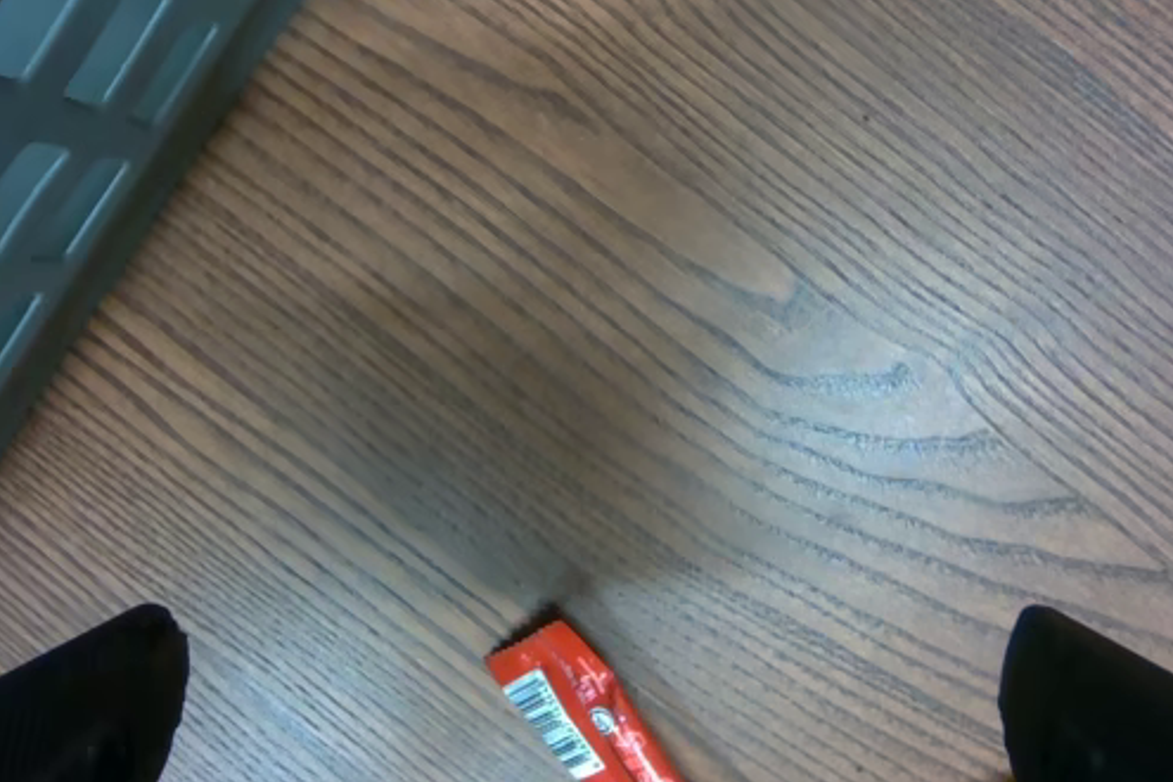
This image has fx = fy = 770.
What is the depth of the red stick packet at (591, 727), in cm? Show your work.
True size ≈ 2.5 cm
Edge pixels: (558, 754), (627, 700)
Apparent size = √((627 - 558)² + (754 - 700)²) = 88 px
Distance = focal length · true size / apparent size = 770 · 2.5 / 88 = 21.9 cm
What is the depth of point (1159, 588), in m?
0.221
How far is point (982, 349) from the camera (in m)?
0.217
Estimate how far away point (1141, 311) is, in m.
0.214
